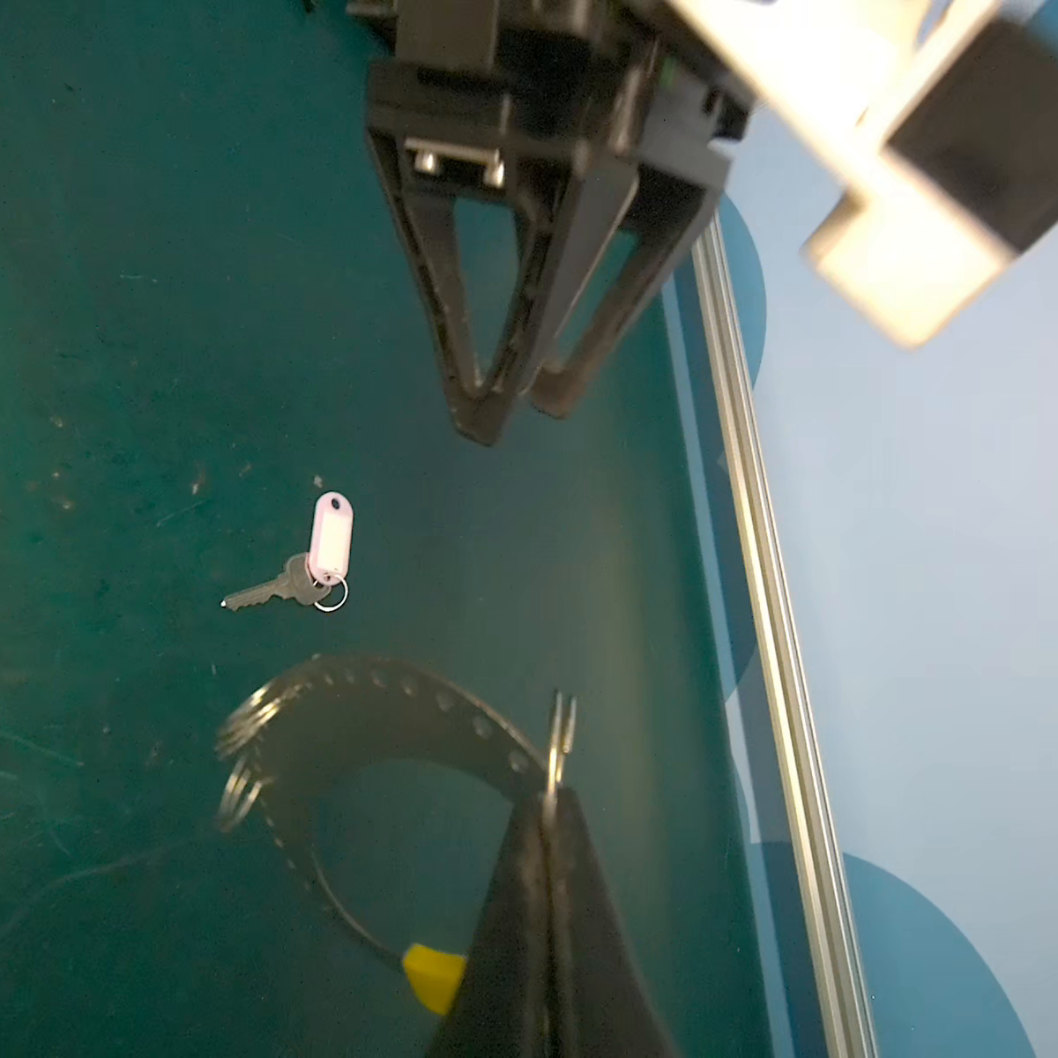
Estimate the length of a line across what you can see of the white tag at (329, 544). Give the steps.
Physical size ~ 4.8 cm
Edge pixels: (324, 585), (336, 492)
Size in the image = sqrt((336 - 324)**2 + (585 - 492)**2) = 94 px
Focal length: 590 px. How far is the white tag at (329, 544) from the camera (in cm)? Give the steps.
Depth = focal length * physical size / size in the image = 590 * 4.8 / 94 = 30.1 cm
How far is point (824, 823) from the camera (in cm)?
51.0
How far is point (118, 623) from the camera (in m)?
0.240
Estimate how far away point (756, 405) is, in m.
0.658
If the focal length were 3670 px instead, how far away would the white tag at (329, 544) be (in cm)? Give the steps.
Depth = focal length * physical size / size in the image = 3670 * 4.8 / 94 = 187.4 cm
